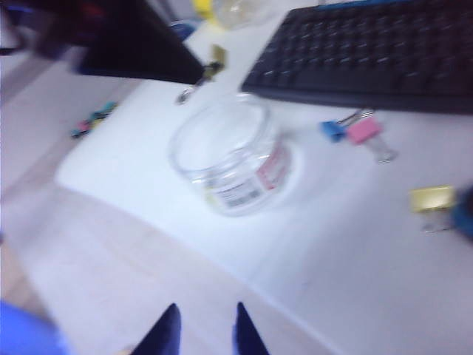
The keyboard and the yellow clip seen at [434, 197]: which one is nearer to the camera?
The yellow clip
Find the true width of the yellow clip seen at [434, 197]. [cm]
1.6 centimeters
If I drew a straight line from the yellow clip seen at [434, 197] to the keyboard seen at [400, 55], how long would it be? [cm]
14.9 centimeters
